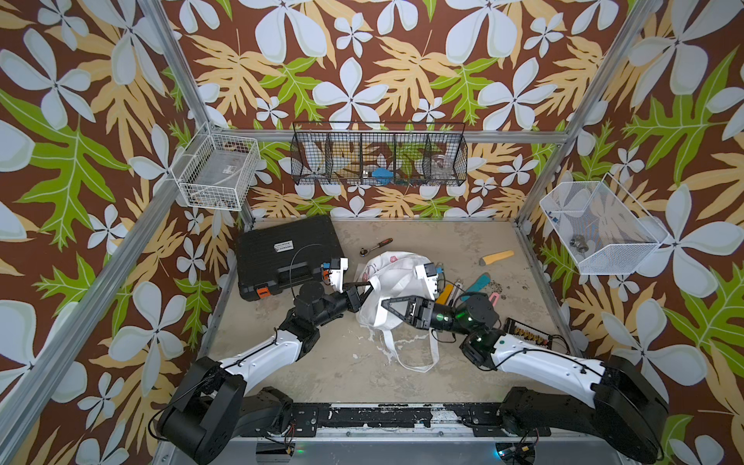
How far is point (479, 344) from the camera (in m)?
0.604
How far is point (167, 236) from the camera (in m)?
0.760
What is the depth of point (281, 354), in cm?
56.0
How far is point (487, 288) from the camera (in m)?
1.026
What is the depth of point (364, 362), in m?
0.863
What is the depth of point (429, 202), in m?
1.211
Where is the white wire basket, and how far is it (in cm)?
(216, 169), 86.2 cm
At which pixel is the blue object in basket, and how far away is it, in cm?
(381, 174), 94.6 cm
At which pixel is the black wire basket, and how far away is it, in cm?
(330, 160), 100.5 cm
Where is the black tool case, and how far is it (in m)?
(282, 256), 1.027 m
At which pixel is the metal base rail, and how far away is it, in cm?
(330, 420), 76.8 cm
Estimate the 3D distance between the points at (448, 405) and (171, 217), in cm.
91.8
